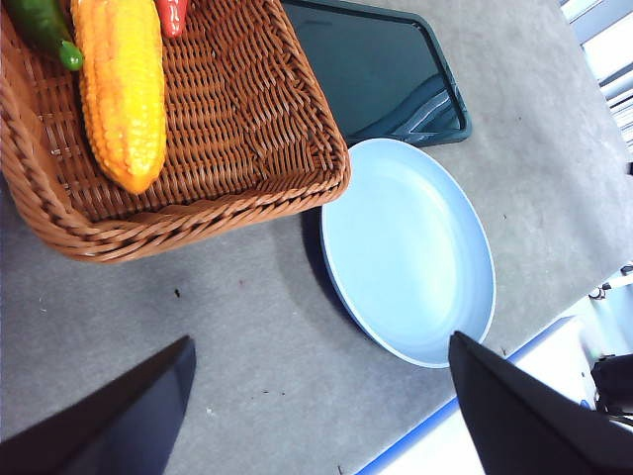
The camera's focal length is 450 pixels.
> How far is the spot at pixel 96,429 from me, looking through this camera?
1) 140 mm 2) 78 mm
2)
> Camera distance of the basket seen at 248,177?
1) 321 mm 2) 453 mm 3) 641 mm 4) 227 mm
1)
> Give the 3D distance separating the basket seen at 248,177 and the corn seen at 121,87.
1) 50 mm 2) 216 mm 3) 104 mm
3)
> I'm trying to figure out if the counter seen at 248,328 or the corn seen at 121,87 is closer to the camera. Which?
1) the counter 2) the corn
2)
